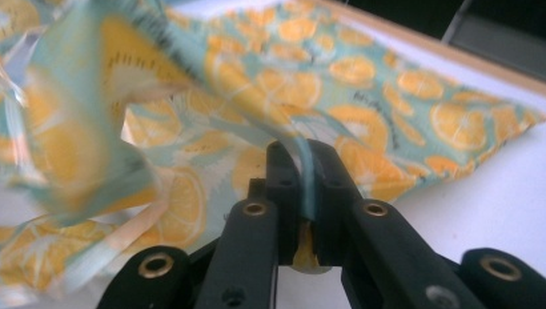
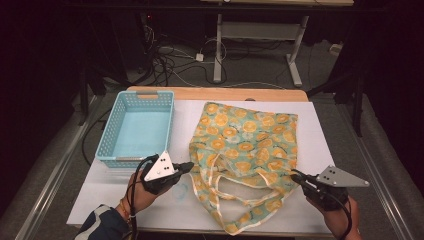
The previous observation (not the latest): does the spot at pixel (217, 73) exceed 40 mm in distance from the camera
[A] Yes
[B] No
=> [A]
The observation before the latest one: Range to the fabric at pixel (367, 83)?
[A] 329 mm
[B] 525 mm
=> [A]
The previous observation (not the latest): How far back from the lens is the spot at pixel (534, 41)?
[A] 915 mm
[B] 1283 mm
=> [B]
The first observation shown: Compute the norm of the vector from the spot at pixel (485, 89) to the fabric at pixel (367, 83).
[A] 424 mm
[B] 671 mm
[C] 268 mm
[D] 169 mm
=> [D]
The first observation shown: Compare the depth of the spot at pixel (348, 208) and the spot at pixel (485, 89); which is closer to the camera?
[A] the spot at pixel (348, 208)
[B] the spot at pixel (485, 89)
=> [A]
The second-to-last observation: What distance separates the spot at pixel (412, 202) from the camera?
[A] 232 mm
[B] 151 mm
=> [A]
